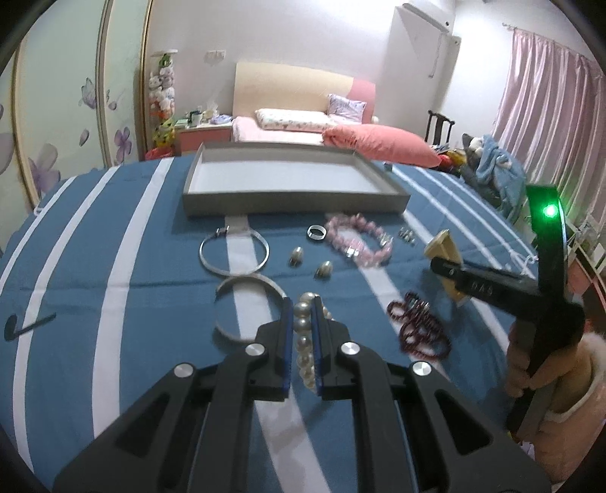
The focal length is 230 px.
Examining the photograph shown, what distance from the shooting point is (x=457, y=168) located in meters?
1.974

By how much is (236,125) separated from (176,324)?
6.317 ft

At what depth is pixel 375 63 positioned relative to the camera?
73.76 inches

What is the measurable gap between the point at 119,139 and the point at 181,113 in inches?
29.82

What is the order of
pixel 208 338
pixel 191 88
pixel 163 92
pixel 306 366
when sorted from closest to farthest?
pixel 306 366 → pixel 208 338 → pixel 163 92 → pixel 191 88

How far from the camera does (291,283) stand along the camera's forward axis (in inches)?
8.40

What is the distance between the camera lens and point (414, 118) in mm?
2455

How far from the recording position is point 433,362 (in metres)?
0.165

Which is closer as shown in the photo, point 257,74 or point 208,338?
point 208,338

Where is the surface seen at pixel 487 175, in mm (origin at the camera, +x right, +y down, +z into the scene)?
(1594, -623, 1458)

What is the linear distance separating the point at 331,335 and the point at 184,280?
0.162 m

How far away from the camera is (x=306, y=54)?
66.04 inches

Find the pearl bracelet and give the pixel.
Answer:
(304,341)

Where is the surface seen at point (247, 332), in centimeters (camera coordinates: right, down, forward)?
(-4.3, 6.6, 16.9)

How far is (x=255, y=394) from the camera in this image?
6.0cm

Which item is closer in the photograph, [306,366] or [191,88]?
[306,366]

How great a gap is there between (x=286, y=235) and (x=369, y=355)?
0.671 ft

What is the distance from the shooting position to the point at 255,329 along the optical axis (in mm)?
172

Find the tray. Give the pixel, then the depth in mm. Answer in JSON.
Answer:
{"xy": [295, 207], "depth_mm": 294}
